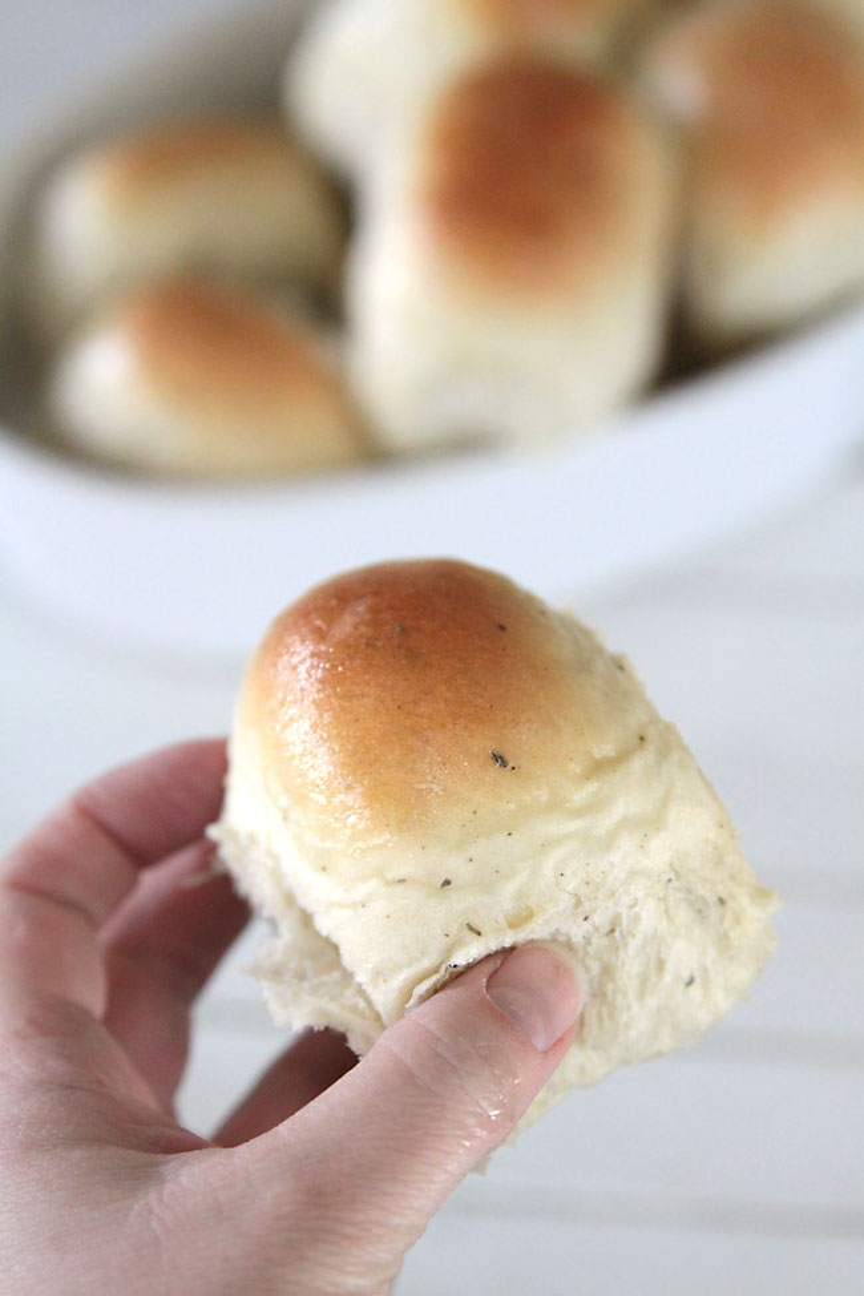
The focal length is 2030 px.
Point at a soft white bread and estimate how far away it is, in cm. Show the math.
Position in the image: (477, 816)
Edges: (246, 677), (749, 984)
Span in pixels = sqrt((749 - 246)**2 + (984 - 677)**2) = 589 px
Physical span ~ 8.0 cm
Distance = focal length * physical span / span in pixels = 2030 * 8.0 / 589 = 27.6 cm
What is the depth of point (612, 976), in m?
0.289
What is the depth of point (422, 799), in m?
0.267
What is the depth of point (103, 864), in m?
0.354
